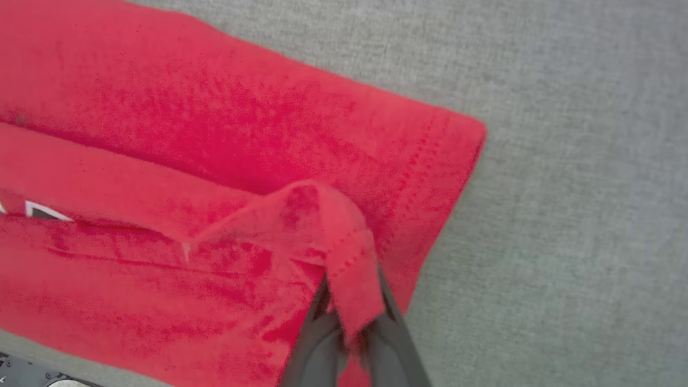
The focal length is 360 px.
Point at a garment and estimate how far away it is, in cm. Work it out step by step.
Position in the image: (242, 174)
Edges: (81, 356), (201, 22)
Apparent span = sqrt((201 - 81)^2 + (356 - 22)^2) = 355 px
Real span: about 14.4 cm
Depth = focal length * real span / apparent span = 360 * 14.4 / 355 = 14.6 cm
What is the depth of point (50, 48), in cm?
13.4
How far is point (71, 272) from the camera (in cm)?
14.5
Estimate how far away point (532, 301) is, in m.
0.132
